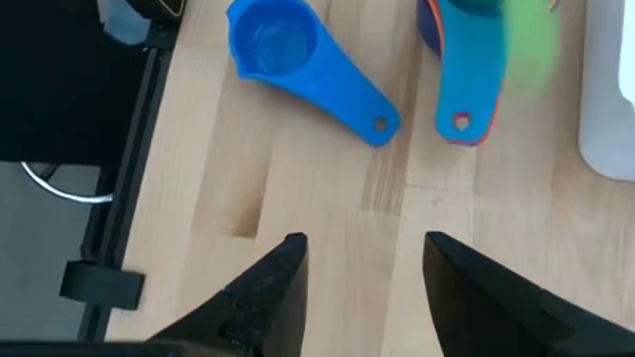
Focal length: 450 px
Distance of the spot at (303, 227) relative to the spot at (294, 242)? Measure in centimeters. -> 20.6 centimetres.
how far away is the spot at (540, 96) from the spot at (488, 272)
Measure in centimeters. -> 25.9 centimetres.
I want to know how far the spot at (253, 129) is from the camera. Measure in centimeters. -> 32.0 centimetres.
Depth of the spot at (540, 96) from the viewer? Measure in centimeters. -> 29.8 centimetres.
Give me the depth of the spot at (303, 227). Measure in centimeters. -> 30.3 centimetres.
